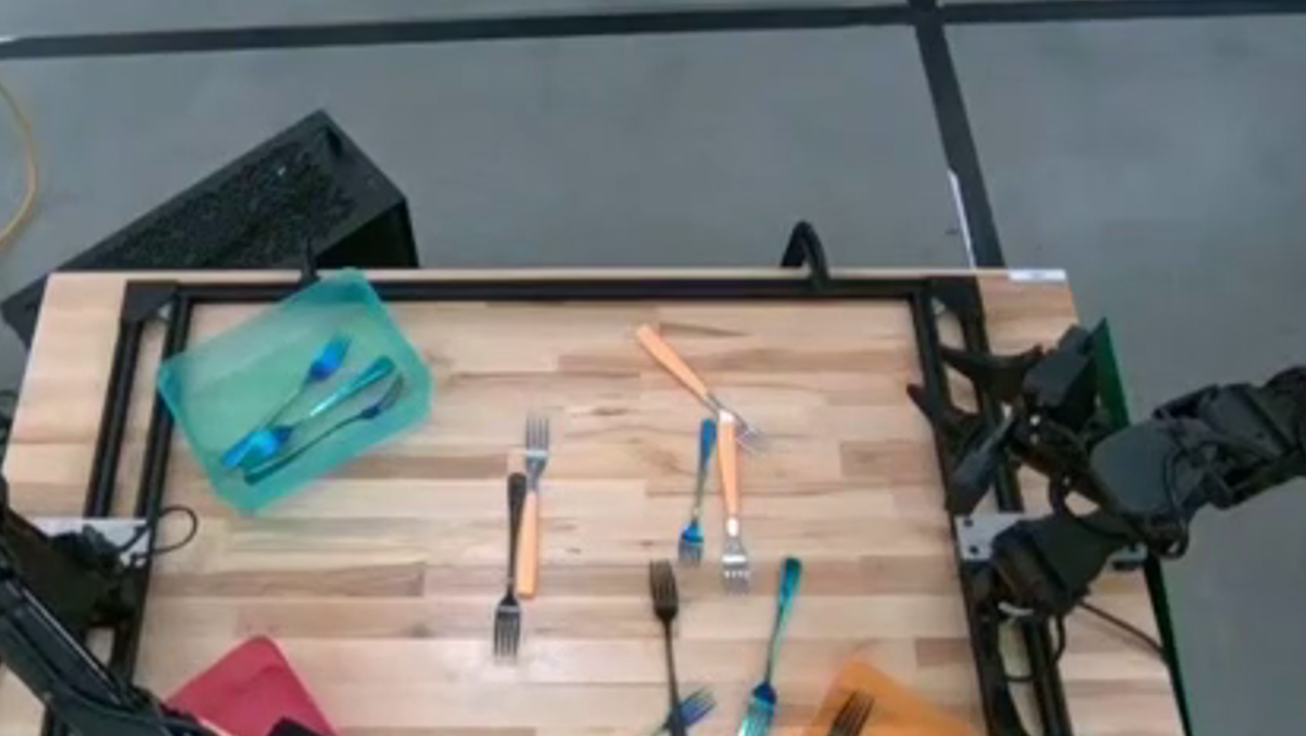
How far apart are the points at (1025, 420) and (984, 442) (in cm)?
6.5
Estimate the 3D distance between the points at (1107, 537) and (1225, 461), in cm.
20.7
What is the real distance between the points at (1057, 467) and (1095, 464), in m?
0.026
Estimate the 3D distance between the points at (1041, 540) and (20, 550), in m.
0.870
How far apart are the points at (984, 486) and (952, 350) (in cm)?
13.9
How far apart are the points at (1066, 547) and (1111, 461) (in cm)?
25.1
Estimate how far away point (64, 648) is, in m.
0.678
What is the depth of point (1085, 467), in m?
0.752
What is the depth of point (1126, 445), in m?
0.676
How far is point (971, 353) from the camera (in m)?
0.833
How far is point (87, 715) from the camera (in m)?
0.695
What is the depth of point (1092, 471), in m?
0.749
